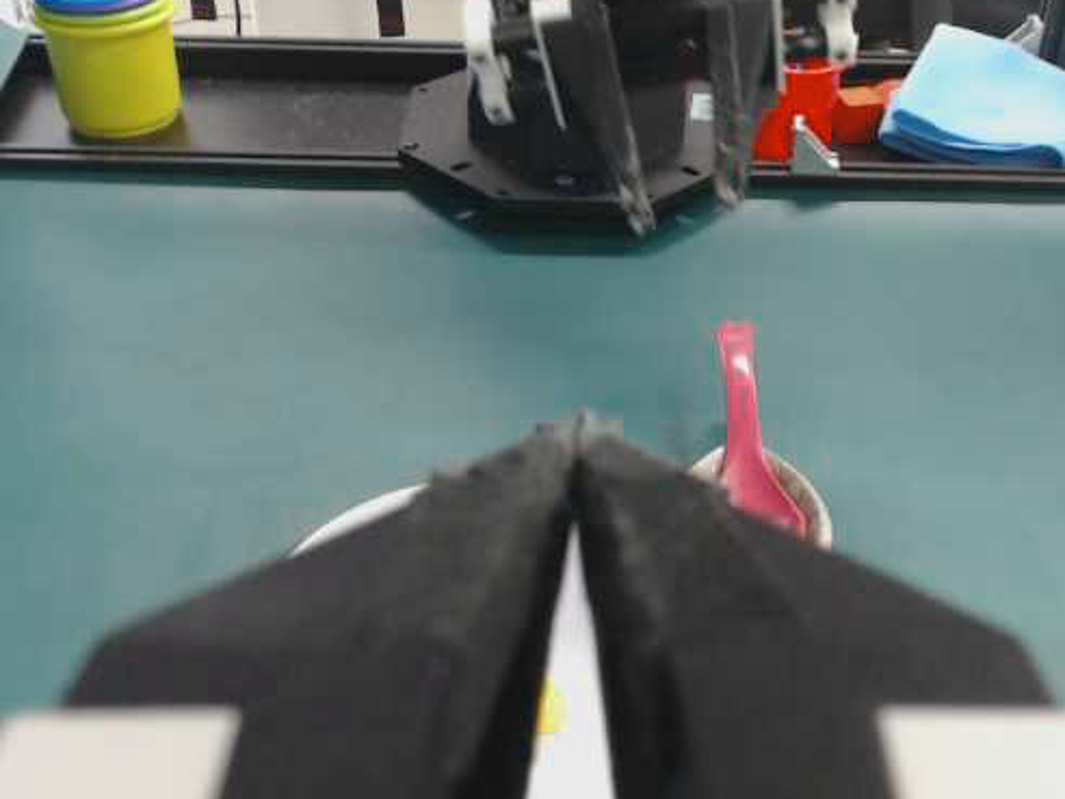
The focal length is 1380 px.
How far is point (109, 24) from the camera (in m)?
0.751
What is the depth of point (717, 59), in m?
0.433
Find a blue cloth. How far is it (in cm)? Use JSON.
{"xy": [1011, 96], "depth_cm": 82.6}
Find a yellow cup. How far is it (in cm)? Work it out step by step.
Location: (107, 42)
Endpoints: (105, 14), (123, 137)
Size in the image = sqrt((123 - 105)^2 + (137 - 14)^2) = 124 px
Physical size ≈ 6.8 cm
Distance from the camera = focal length * physical size / size in the image = 1380 * 6.8 / 124 = 75.7 cm
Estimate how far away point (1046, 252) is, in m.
0.700
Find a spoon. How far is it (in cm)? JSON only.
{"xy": [745, 429], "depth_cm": 51.6}
